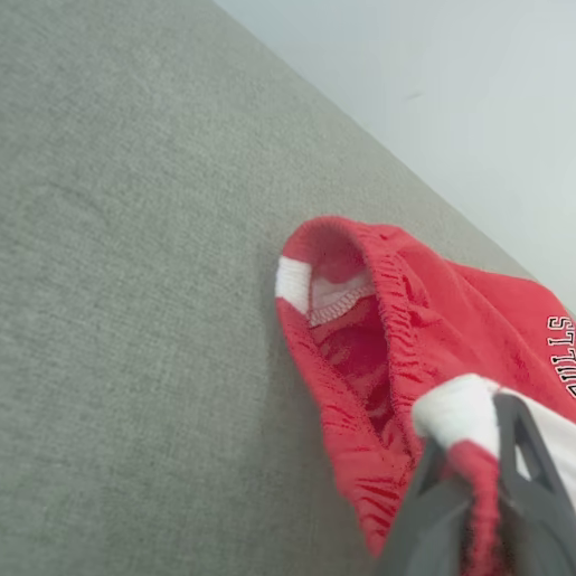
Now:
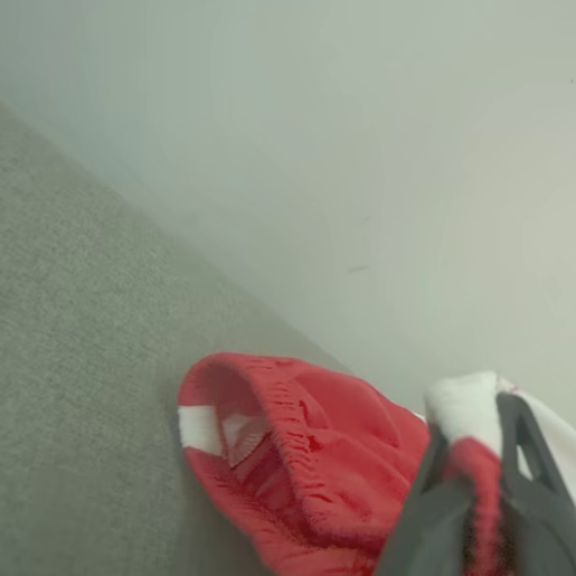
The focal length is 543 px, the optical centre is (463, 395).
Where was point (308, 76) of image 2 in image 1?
out of view
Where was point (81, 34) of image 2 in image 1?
out of view
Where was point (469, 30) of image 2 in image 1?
out of view
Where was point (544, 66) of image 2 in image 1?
out of view
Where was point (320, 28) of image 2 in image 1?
out of view
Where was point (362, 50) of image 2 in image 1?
out of view
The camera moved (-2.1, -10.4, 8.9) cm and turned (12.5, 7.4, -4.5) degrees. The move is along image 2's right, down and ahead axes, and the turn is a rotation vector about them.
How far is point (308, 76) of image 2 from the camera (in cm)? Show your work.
Match in image 1: out of view, so can't triangulate
Depth by eye ≈ 39.0 cm
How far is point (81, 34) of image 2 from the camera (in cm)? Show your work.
Match in image 1: out of view, so can't triangulate
Depth by eye ≈ 34.4 cm
